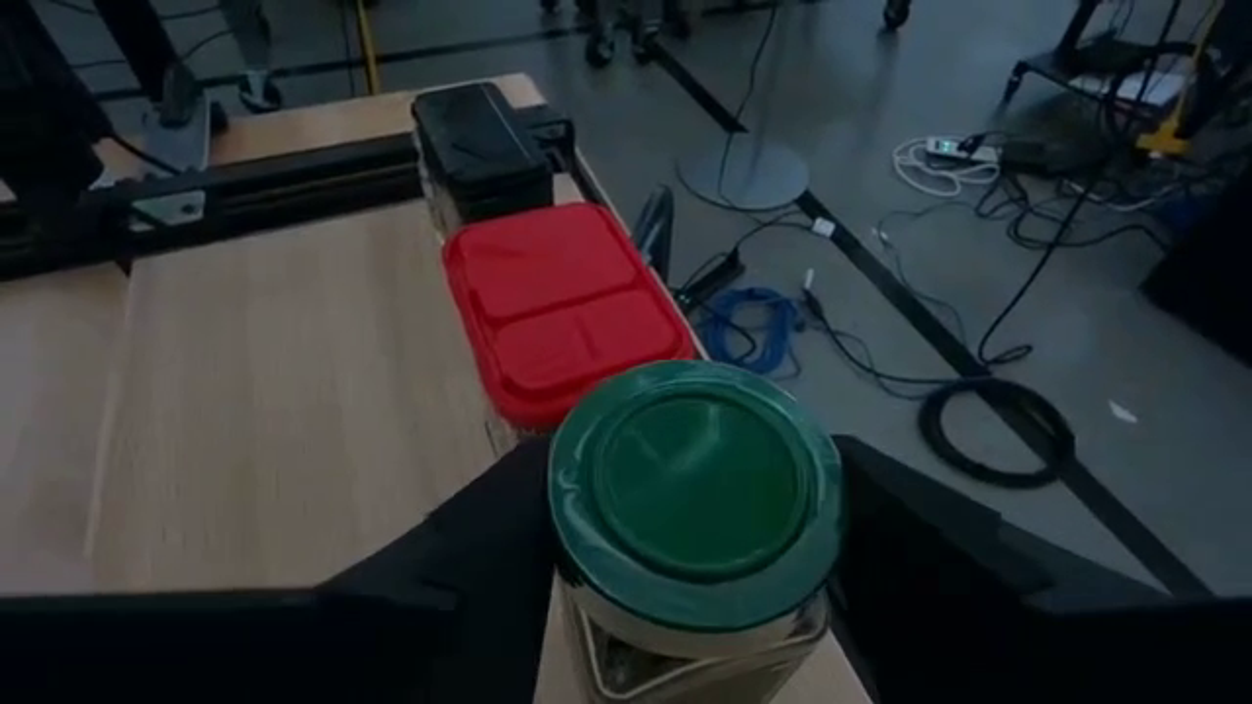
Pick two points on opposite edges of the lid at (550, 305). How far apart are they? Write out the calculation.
Real span: about 4.8 cm
Endpoints: (472, 346), (641, 259)
Apparent span = sqrt((641 - 472)^2 + (346 - 259)^2) = 190 px
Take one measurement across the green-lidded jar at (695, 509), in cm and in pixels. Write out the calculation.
Real span: about 4.3 cm
Endpoints: (695, 362), (695, 656)
Apparent span = 656 - 362 = 294 px
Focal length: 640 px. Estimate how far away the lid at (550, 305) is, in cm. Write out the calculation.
Distance from the camera = focal length * real span / apparent span = 640 * 4.8 / 190 = 16.2 cm
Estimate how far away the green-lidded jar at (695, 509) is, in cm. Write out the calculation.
Distance from the camera = focal length * real span / apparent span = 640 * 4.3 / 294 = 9.4 cm
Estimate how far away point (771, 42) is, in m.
2.52
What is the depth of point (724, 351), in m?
1.44
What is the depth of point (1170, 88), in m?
1.88
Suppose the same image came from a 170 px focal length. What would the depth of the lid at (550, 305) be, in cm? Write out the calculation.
Distance from the camera = focal length * real span / apparent span = 170 * 4.8 / 190 = 4.3 cm
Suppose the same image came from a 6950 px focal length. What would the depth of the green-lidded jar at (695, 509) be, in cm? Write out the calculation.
Distance from the camera = focal length * real span / apparent span = 6950 * 4.3 / 294 = 101.6 cm
